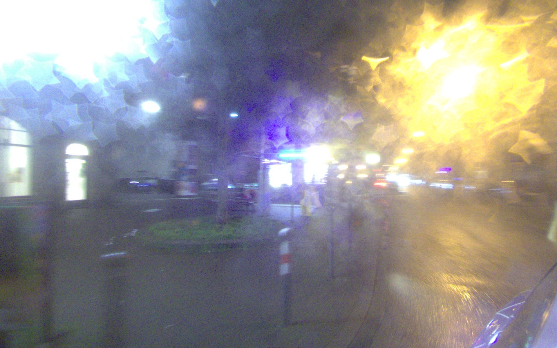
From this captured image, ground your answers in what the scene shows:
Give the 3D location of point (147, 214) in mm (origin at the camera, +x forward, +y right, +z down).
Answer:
(10691, -4718, 1575)

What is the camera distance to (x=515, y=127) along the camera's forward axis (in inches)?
1230

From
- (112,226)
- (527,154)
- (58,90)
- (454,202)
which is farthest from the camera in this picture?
(527,154)

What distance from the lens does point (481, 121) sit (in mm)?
42834

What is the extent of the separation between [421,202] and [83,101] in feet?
59.8

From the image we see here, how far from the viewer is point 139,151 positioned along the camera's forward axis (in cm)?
4365

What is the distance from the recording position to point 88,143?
12.6 metres

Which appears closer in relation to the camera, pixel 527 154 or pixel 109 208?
pixel 109 208

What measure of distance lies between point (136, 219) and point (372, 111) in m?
37.1

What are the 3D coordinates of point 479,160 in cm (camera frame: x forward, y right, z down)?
(4400, 3125, -149)

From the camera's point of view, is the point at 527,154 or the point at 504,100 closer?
the point at 527,154

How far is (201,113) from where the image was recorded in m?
10.3

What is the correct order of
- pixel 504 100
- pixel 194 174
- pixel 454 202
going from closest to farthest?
pixel 454 202 → pixel 194 174 → pixel 504 100

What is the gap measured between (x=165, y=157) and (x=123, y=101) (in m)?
28.8

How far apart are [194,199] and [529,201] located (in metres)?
21.4

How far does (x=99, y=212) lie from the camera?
11014 millimetres

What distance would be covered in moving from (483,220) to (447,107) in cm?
6884

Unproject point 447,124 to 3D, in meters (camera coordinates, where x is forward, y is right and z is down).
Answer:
(68.01, 40.87, -10.48)

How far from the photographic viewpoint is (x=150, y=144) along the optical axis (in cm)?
4283

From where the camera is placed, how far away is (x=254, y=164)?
36.5 m

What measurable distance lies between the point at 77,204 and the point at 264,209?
27.2ft

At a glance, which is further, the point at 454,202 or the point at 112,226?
the point at 454,202

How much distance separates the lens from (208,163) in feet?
129
